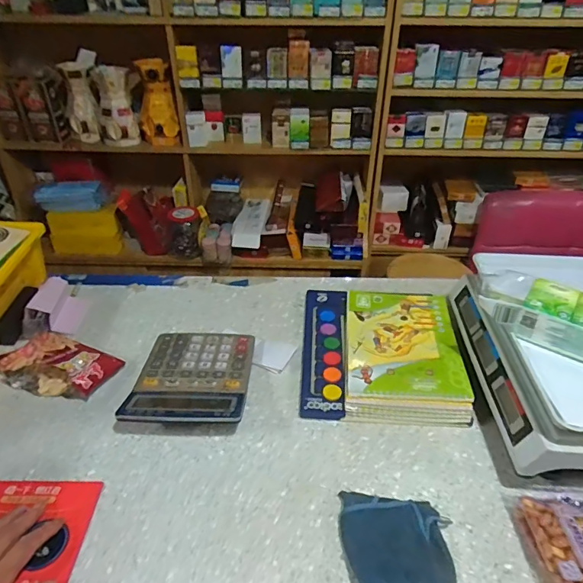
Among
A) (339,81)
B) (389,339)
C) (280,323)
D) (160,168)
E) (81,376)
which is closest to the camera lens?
(81,376)

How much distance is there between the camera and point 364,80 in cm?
130.9

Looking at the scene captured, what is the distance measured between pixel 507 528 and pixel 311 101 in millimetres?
1220

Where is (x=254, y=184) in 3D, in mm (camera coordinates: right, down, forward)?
(-150, -435, 1804)

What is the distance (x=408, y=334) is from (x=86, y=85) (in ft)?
4.081

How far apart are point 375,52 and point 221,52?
442 mm

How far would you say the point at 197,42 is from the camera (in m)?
1.250

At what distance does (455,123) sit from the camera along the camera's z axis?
4.548 ft

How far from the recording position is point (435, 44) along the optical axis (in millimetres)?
1269

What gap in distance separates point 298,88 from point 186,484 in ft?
3.778

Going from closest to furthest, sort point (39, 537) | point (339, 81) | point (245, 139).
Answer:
point (39, 537), point (339, 81), point (245, 139)

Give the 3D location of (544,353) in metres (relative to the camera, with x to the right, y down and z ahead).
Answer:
(0.310, 0.076, 0.544)

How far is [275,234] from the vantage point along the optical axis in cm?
163.7

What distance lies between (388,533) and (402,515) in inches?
1.05

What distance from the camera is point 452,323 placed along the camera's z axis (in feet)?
2.344

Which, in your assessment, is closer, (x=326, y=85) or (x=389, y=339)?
(x=389, y=339)

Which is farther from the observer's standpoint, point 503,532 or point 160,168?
point 160,168

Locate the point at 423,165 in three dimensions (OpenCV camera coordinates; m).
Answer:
(0.485, -0.463, 1.628)

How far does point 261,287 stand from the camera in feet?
2.824

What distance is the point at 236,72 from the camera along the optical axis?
4.244 ft

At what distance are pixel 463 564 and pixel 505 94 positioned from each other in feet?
4.328

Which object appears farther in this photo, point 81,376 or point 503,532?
point 81,376

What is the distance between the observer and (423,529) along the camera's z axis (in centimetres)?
47.4
